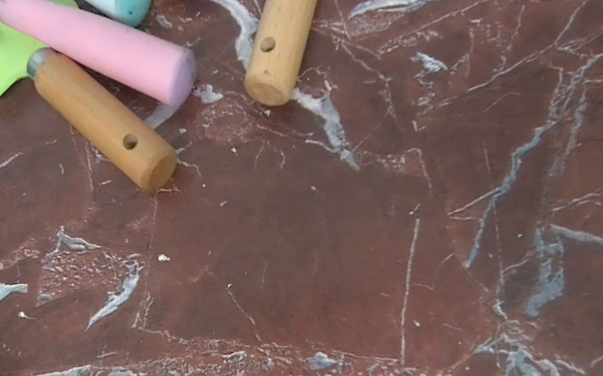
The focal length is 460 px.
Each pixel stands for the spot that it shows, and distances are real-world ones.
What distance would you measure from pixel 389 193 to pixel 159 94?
0.115 m

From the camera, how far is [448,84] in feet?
0.781

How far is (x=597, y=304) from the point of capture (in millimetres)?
209

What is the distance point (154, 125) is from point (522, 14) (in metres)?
0.184

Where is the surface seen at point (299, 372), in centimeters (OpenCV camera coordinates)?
(-0.2, 7.7, 19.9)

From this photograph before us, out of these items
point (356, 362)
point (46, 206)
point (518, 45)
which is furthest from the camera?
point (518, 45)

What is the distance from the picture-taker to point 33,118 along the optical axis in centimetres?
23.5

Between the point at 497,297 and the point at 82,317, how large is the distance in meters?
0.190

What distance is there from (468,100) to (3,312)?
24.3 centimetres

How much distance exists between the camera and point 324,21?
9.79 inches

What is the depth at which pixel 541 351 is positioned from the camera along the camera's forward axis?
0.666ft

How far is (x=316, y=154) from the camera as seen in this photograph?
228 millimetres

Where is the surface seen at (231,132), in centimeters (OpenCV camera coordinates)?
(-3.6, -2.5, 23.2)

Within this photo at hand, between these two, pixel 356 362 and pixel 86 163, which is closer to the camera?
pixel 356 362

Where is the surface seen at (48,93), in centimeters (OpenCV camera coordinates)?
(-12.4, -4.3, 21.9)

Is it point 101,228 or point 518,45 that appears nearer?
point 101,228

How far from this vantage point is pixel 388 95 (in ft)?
0.777

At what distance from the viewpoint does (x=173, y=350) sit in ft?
0.659

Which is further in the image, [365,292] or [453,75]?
[453,75]

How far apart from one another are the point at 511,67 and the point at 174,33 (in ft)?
0.543

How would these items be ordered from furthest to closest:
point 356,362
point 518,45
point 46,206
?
point 518,45, point 46,206, point 356,362

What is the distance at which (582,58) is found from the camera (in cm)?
24.1

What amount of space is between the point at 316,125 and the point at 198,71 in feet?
0.219
